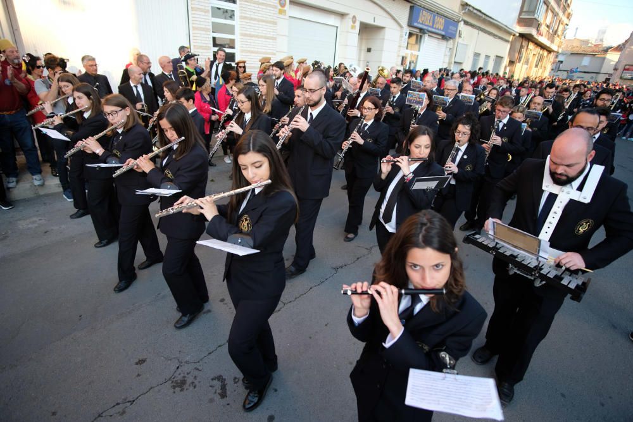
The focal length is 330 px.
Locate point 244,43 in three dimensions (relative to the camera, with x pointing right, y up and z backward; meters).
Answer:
(-2.50, 5.83, -11.33)

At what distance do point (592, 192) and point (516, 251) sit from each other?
64 centimetres

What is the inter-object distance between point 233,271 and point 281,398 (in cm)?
121

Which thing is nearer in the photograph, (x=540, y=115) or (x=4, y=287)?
(x=4, y=287)

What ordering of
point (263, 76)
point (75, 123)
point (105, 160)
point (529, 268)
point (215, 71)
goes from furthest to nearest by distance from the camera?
point (215, 71)
point (263, 76)
point (75, 123)
point (105, 160)
point (529, 268)

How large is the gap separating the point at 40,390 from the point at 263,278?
2.16 meters

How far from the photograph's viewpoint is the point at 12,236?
15.4 ft

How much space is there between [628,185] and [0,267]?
46.4ft

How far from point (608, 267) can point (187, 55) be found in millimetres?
9915

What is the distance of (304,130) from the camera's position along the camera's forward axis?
3506mm

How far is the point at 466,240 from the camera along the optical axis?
2445 millimetres

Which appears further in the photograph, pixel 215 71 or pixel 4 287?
pixel 215 71

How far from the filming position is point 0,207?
5.39m

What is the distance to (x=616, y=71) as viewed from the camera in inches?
1417

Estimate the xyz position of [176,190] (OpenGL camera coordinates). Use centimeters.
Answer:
(-121, 18, -282)

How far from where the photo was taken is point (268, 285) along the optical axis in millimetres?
2320

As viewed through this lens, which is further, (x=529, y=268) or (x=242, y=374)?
(x=242, y=374)

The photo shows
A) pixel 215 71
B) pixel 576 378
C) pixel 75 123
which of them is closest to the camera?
pixel 576 378

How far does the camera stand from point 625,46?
1415 inches

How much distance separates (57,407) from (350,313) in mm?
2532

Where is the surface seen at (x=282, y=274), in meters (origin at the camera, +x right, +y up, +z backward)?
(-0.26, -0.48, -2.47)

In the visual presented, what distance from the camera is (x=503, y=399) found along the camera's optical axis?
2.81 meters

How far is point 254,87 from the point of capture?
5039 millimetres
